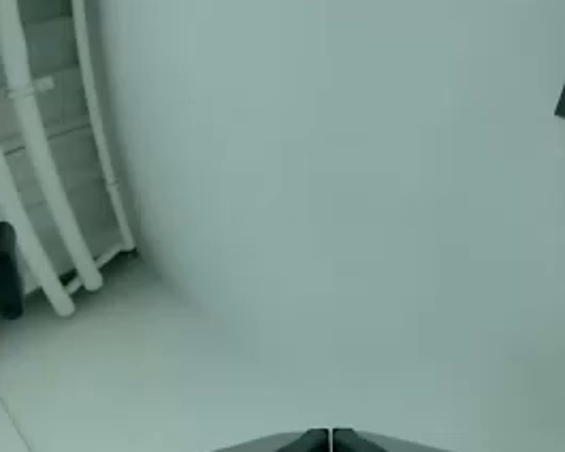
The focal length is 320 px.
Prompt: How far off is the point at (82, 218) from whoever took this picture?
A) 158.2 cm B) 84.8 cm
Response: A) 158.2 cm

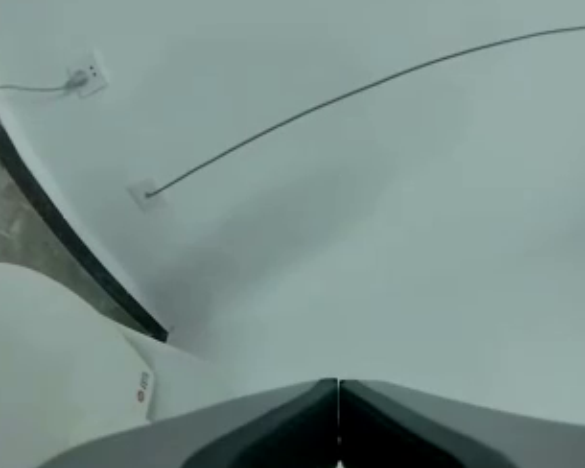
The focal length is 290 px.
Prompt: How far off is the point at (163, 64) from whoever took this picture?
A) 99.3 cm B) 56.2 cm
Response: B) 56.2 cm

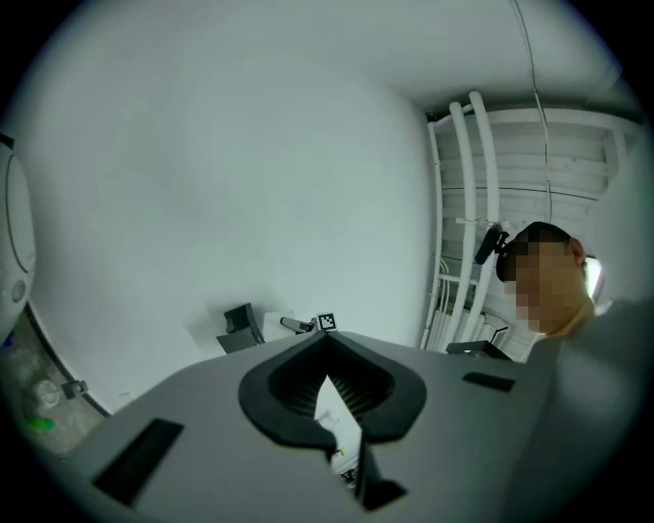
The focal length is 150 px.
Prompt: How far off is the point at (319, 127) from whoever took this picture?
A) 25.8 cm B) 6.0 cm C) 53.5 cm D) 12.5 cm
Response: C) 53.5 cm

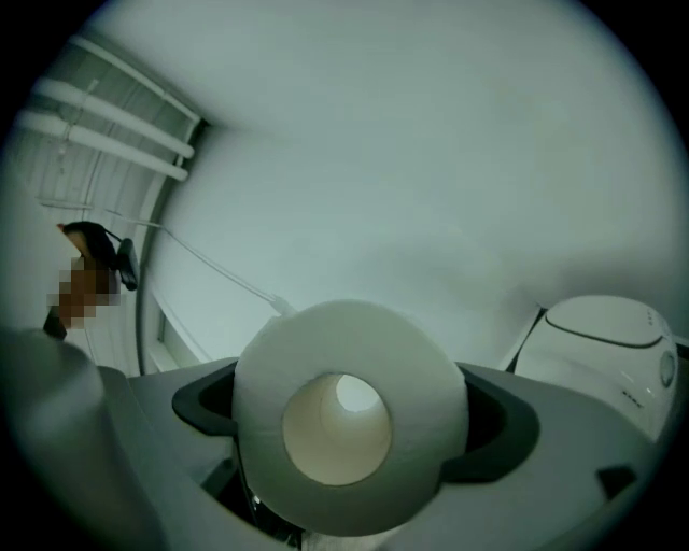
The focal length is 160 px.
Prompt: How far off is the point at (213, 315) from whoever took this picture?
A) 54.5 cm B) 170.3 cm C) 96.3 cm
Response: C) 96.3 cm

